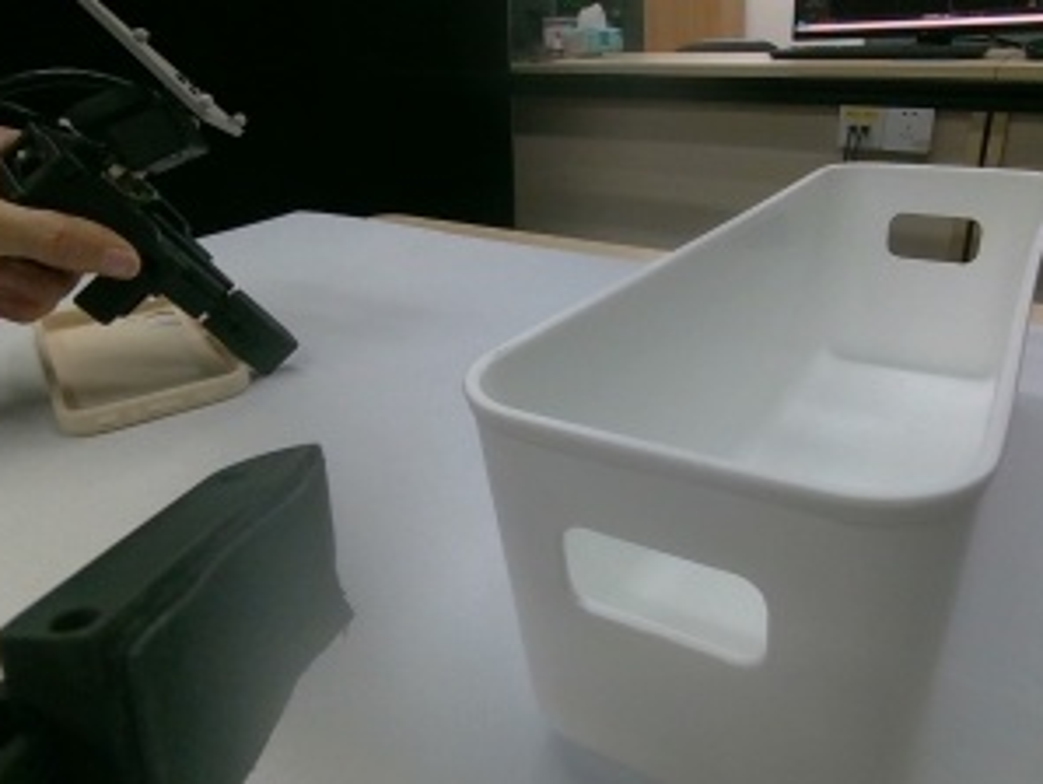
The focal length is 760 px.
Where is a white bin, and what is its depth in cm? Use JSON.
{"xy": [743, 421], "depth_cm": 30.1}
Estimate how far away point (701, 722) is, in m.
0.15
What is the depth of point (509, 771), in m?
0.18
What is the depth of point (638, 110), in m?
1.65
